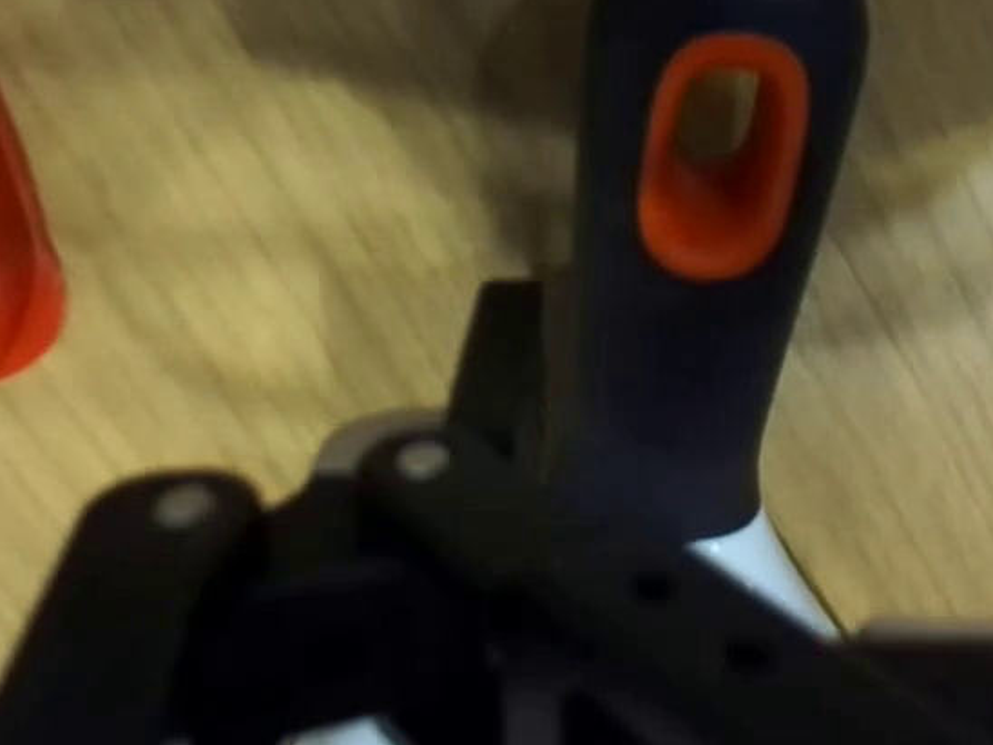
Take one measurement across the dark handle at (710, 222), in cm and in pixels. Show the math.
Real size ~ 3.5 cm
Edge pixels: (576, 191), (815, 248)
Size in the image = sqrt((815 - 576)**2 + (248 - 191)**2) = 246 px
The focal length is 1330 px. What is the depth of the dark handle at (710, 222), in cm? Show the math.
Depth = focal length * real size / size in the image = 1330 * 3.5 / 246 = 18.9 cm
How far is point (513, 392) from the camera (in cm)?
13.0
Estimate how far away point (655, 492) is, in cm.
21.5
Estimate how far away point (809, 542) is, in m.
0.249
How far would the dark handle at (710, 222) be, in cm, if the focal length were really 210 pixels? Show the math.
Depth = focal length * real size / size in the image = 210 * 3.5 / 246 = 3.0 cm
